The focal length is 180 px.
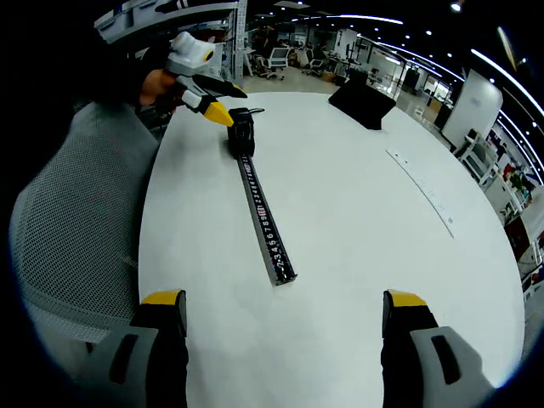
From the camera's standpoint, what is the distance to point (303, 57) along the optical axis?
3.467 meters

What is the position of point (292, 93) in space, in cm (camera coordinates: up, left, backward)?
(46.3, -5.5, -61.8)

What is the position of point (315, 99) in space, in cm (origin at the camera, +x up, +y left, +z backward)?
(42.5, -14.3, -59.9)

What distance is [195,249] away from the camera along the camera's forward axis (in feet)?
0.713

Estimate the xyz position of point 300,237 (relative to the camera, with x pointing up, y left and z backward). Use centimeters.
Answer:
(-3.9, -2.9, -24.4)

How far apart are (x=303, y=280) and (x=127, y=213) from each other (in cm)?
30.6

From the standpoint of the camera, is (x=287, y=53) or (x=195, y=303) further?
(x=287, y=53)

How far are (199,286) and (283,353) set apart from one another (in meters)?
0.126

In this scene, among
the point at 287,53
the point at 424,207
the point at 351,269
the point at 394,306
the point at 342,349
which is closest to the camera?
the point at 394,306

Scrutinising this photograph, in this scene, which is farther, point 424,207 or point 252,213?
point 424,207

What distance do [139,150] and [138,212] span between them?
0.146 m

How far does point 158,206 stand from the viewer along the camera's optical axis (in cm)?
25.2

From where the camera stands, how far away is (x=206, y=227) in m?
0.239

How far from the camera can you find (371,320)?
17.7 centimetres

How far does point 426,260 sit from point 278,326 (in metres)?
0.272

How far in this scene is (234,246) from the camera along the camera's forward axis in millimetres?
227

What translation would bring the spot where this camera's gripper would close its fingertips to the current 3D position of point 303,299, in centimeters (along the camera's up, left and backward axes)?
(-4.6, -2.5, -6.8)

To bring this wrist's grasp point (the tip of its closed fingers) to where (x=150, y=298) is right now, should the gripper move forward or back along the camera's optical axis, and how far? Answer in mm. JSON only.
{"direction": "back", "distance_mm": 49}

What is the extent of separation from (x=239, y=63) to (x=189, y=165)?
92.1 centimetres

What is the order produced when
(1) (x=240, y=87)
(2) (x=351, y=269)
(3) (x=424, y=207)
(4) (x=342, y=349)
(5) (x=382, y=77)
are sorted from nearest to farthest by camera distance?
1. (4) (x=342, y=349)
2. (2) (x=351, y=269)
3. (3) (x=424, y=207)
4. (1) (x=240, y=87)
5. (5) (x=382, y=77)

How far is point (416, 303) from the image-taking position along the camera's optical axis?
0.229ft

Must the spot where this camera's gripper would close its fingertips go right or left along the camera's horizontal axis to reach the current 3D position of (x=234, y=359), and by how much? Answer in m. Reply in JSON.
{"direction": "left", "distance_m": 0.053}

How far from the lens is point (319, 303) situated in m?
0.191

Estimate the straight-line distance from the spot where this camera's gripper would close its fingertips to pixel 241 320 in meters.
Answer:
0.091

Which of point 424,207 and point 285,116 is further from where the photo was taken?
point 285,116

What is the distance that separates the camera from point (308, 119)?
18.54 inches

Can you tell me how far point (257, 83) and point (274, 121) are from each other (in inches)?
125.13
